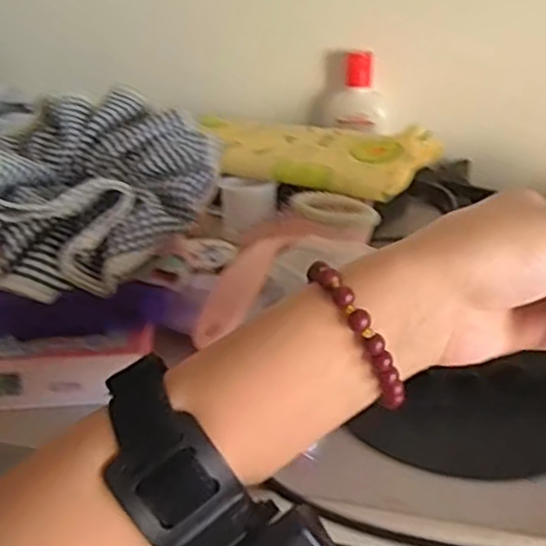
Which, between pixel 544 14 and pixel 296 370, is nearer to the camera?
pixel 296 370

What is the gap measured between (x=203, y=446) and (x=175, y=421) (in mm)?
13

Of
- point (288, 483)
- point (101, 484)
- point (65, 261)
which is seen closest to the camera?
point (101, 484)

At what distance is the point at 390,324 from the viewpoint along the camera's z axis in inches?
9.39

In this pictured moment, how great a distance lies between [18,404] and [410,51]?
0.507m

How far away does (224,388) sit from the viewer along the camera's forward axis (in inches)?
9.29

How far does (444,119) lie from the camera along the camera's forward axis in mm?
675

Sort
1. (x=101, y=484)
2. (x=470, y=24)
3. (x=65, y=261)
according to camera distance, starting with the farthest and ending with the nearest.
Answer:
1. (x=470, y=24)
2. (x=65, y=261)
3. (x=101, y=484)

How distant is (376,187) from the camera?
489 mm

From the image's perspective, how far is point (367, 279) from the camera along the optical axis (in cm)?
24.0

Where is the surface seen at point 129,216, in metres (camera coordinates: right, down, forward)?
(-0.069, -0.027, 0.327)

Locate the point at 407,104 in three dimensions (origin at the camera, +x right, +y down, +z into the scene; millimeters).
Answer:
(133, -167, 682)

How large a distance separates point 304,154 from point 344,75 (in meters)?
0.110

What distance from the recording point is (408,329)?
0.242 m

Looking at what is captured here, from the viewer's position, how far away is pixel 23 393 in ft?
1.104

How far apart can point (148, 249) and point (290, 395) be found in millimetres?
127

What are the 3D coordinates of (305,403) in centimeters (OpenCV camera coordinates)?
(1.1, 4.6, 24.2)

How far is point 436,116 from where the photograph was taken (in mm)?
676

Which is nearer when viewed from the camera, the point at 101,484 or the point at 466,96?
the point at 101,484

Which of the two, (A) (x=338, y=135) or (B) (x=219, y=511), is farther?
(A) (x=338, y=135)

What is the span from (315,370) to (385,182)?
10.93 inches

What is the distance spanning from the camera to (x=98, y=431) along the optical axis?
0.231 m

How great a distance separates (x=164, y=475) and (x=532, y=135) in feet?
1.813
